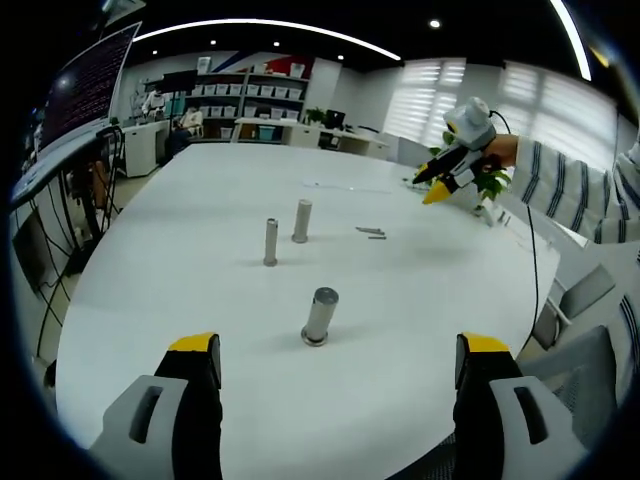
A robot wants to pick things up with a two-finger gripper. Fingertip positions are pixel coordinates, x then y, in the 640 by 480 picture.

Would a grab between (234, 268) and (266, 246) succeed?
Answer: No

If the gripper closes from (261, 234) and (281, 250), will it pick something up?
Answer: Yes

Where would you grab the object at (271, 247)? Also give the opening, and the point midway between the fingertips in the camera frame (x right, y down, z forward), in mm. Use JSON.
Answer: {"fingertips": [[257, 242], [284, 244]], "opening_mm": 34, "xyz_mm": [-79, -1, 254]}

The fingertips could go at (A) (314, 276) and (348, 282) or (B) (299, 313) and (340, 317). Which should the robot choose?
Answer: B

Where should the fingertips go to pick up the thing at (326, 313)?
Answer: [[297, 311], [342, 324]]

